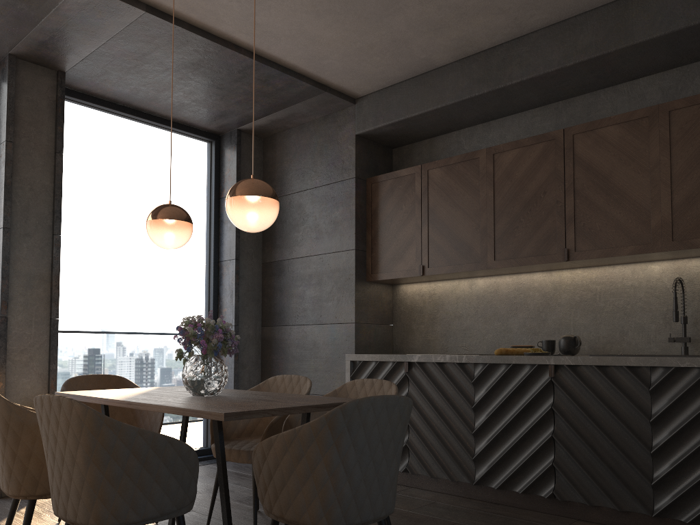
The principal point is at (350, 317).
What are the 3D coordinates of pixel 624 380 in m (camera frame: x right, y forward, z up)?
(1.54, 3.38, -0.35)

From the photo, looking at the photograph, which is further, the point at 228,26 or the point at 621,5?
the point at 228,26

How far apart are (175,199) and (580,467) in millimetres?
3939

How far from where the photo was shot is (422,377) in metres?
4.32

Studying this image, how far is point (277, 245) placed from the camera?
559 cm

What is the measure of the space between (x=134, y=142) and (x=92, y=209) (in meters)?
0.72

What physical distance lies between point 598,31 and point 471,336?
2223 millimetres

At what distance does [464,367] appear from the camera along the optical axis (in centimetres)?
407

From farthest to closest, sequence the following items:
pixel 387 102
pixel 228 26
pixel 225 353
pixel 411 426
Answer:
pixel 387 102 > pixel 411 426 > pixel 228 26 > pixel 225 353

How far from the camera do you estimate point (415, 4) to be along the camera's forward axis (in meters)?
3.62

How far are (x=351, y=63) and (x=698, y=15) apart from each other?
2183mm

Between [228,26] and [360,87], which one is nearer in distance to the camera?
[228,26]

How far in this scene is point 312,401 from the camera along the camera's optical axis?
2.56 m

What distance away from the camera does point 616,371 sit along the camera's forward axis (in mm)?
3411

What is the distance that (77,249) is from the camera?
15.5 ft

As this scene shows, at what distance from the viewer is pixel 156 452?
81.0 inches

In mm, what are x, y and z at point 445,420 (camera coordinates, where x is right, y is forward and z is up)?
(655, 4148, -702)

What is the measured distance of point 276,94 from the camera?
4787 mm

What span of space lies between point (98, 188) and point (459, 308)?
3.05 metres

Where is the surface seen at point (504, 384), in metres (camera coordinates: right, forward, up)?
(0.99, 3.88, -0.43)

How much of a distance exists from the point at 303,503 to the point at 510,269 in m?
2.75

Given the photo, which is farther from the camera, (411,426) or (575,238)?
(411,426)

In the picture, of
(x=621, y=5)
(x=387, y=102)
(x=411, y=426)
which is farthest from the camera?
(x=387, y=102)
